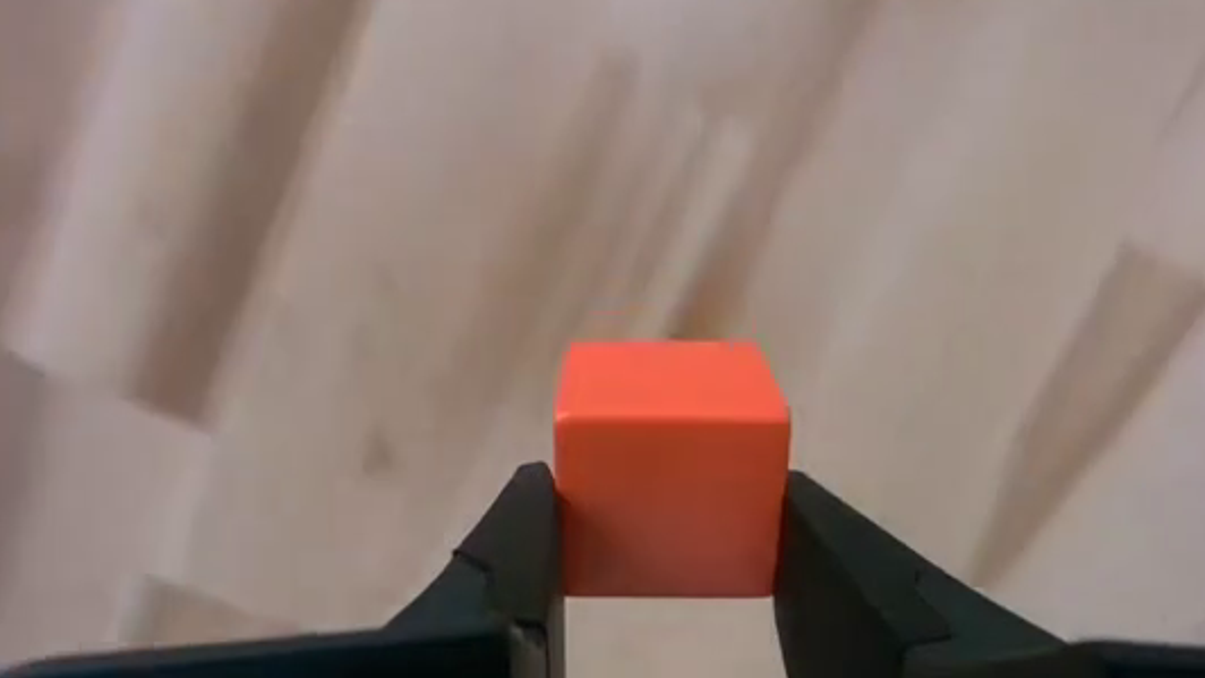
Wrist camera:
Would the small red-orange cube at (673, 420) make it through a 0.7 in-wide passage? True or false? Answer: false
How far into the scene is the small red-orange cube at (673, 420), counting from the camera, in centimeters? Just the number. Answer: 8.9
